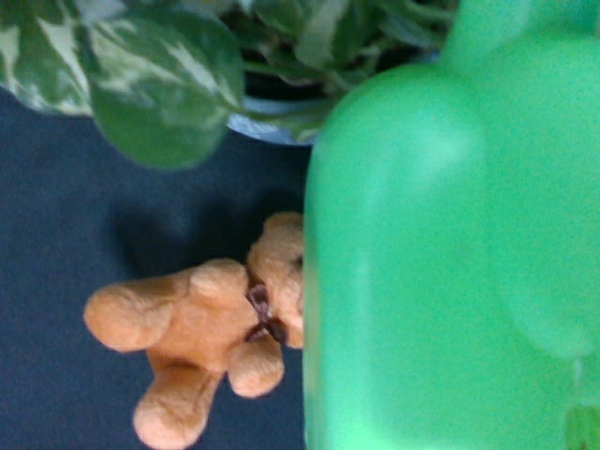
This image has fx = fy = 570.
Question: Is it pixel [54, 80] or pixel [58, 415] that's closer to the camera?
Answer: pixel [54, 80]

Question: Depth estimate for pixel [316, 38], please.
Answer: approx. 0.137 metres

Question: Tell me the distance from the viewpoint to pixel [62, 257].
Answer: approx. 0.303 metres

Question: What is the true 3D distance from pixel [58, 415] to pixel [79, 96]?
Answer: approx. 0.212 metres

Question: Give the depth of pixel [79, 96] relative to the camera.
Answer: approx. 0.152 metres

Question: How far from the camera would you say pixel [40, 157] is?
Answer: approx. 0.304 metres

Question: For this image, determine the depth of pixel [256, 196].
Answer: approx. 0.301 metres

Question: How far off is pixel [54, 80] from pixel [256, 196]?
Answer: approx. 0.158 metres

